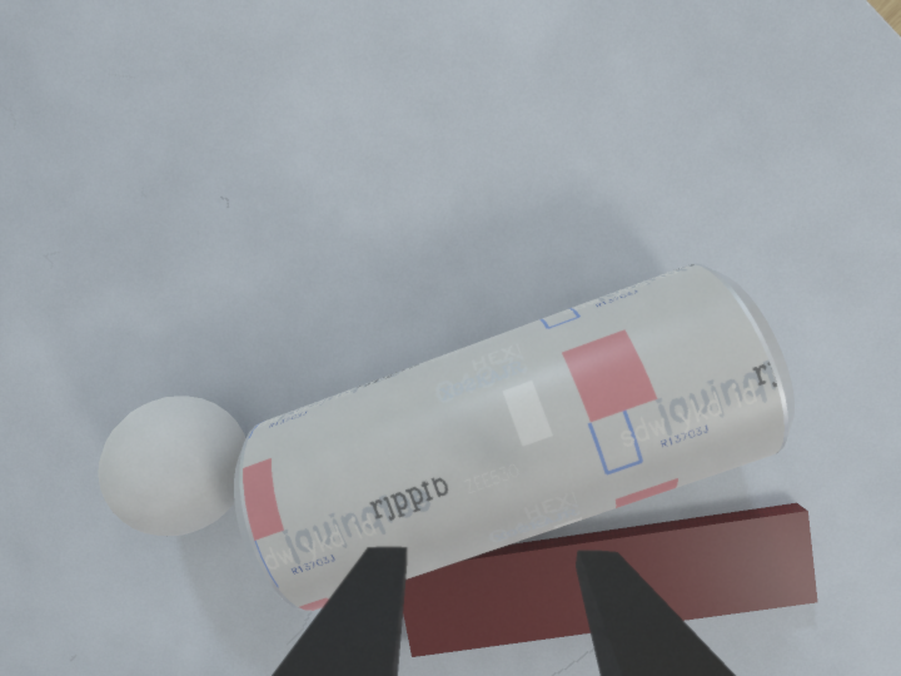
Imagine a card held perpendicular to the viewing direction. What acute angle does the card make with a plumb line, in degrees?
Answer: approximately 83°
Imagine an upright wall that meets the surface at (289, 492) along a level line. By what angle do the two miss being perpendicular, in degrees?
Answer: approximately 25°
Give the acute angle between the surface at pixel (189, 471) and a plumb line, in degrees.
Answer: approximately 53°
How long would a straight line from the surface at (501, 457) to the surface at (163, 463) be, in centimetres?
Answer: approximately 9 cm
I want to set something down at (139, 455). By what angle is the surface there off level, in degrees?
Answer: approximately 25°
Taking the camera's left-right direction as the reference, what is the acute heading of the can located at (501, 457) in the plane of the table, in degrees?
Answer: approximately 21°
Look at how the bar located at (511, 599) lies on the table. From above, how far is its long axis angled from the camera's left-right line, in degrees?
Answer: approximately 10°
